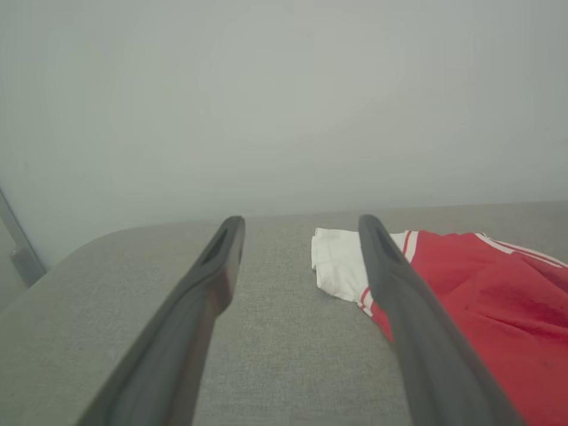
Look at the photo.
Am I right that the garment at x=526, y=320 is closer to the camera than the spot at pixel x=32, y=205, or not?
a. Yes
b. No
a
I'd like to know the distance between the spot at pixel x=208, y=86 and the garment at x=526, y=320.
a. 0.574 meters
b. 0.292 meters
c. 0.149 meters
a
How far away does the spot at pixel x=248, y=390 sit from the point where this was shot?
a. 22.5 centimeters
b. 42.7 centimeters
a
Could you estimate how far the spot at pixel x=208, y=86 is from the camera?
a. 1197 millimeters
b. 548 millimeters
b
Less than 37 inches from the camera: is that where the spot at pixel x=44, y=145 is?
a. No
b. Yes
b
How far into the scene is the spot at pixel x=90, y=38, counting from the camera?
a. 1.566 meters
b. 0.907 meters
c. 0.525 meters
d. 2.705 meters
c
